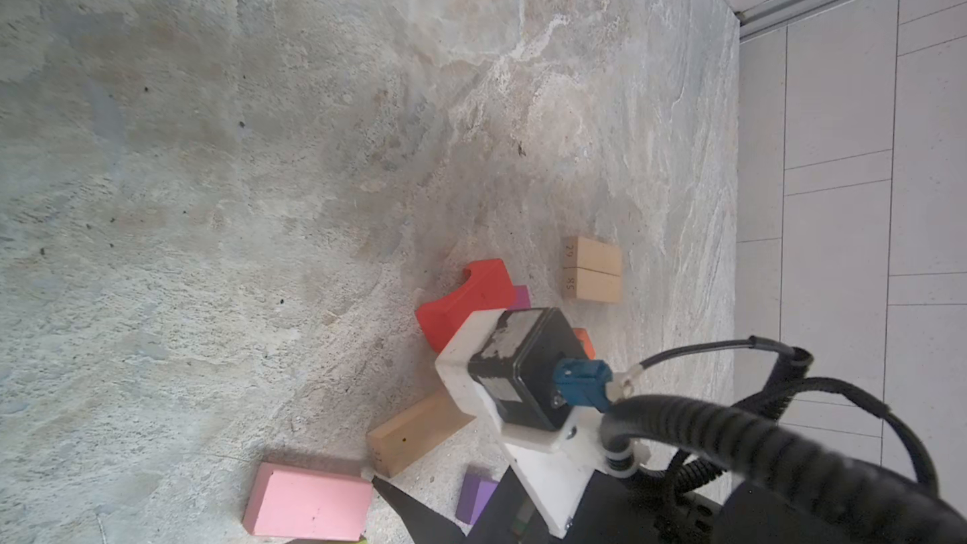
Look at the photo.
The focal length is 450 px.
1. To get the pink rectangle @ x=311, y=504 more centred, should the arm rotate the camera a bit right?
No
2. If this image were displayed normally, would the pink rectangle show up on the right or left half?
Left
